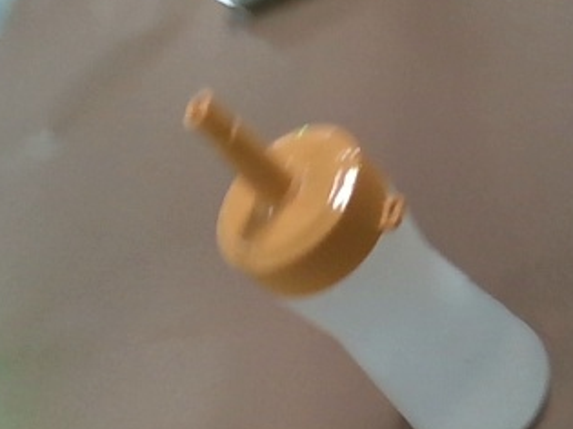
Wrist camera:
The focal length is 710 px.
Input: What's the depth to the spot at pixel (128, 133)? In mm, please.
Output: around 648 millimeters
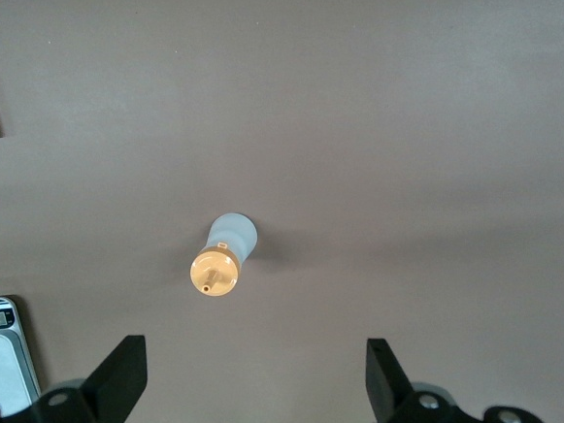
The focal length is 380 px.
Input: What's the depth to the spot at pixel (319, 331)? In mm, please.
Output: around 603 millimeters
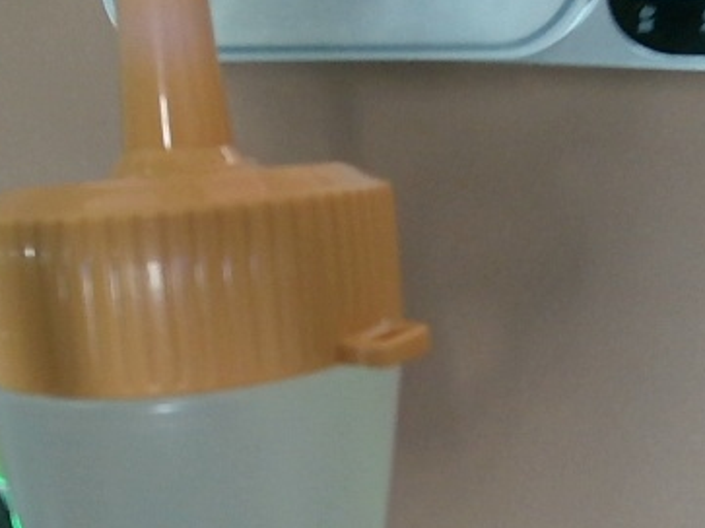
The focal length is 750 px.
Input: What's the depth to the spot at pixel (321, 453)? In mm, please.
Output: around 82 millimeters
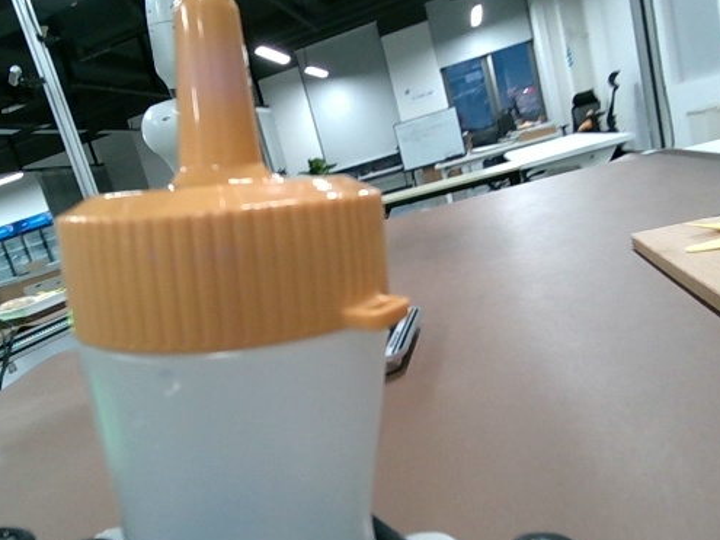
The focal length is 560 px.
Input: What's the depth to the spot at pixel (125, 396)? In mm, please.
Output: around 77 millimeters
